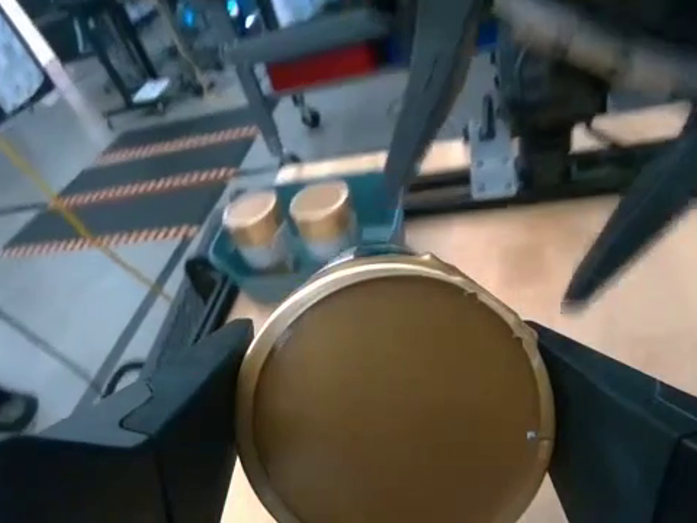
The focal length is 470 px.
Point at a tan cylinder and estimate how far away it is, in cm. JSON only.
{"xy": [395, 394], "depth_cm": 8.0}
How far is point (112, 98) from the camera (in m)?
4.43
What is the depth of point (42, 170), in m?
3.54
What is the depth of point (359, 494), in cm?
8.1
